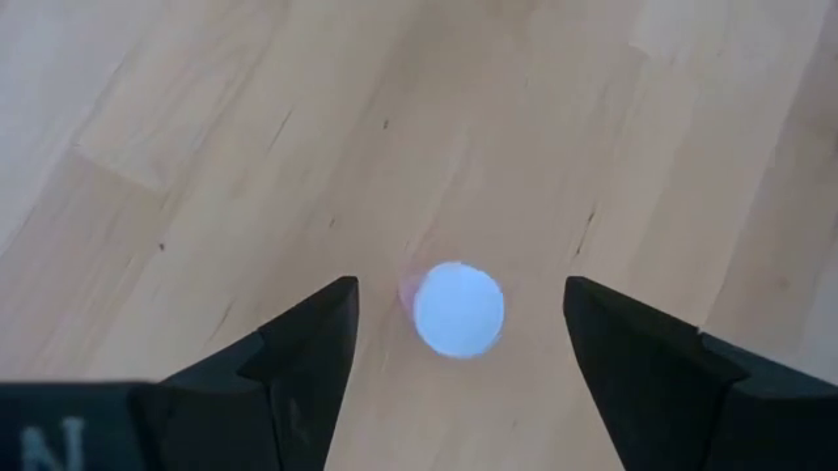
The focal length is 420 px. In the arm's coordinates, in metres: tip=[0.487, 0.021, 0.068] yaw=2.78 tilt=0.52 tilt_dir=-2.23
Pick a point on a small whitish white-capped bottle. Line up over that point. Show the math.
Small whitish white-capped bottle: pixel (449, 295)
Going straight down, the gripper lands at: (450, 301)
Gap right in the picture ≈ -0.001 m
Gap up in the picture ≈ 0.002 m
Picture right, in the arm's axes = (cos(yaw), sin(yaw)) = (cos(2.78), sin(2.78)) = (-0.935, 0.354)
Picture up, in the arm's axes = (-sin(yaw), cos(yaw)) = (-0.354, -0.935)
Move = gap right × picture right + gap up × picture up = -0.001 × (-0.935, 0.354) + 0.002 × (-0.354, -0.935) = (0.000, -0.002) m
New position = tip + move = (0.487, 0.021) + (0.000, -0.002) = (0.487, 0.019) m
Length of the move = √(0.000² + (-0.002)²) = 0.002 m
Already lined up (within 0.02 m)? 0.002 < 0.02, so yes
